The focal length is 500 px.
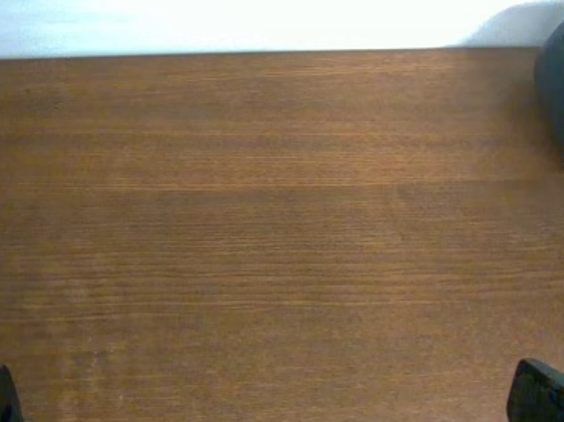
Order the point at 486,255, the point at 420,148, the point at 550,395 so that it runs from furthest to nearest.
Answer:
the point at 420,148 > the point at 486,255 > the point at 550,395

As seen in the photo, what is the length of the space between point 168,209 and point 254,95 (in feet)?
0.446

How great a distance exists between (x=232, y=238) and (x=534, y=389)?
1.095 feet

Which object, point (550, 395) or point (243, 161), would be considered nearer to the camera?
point (550, 395)

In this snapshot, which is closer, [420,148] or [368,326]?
[368,326]

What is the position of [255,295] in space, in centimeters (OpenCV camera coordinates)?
(-2.1, 6.6, 39.1)

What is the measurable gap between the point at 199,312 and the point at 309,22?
278 millimetres

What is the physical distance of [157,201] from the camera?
421 mm

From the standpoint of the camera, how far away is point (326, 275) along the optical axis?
0.399 m

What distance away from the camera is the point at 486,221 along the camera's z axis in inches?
16.64

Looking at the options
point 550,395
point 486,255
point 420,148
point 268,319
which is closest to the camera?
point 550,395

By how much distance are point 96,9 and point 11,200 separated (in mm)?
182

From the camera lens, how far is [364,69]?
48.2cm

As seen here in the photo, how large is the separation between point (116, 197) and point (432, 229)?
0.268 m

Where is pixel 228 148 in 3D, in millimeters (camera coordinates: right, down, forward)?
(-48, -56, 443)

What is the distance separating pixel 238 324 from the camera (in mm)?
381

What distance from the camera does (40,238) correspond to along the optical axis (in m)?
0.404

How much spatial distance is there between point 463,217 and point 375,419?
18.0cm

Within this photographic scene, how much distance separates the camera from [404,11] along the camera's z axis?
1.491 ft

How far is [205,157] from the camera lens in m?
0.439

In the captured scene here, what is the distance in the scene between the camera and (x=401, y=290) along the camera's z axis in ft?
1.300

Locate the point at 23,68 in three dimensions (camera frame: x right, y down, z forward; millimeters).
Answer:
(-249, -138, 472)

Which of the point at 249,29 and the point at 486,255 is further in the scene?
the point at 249,29
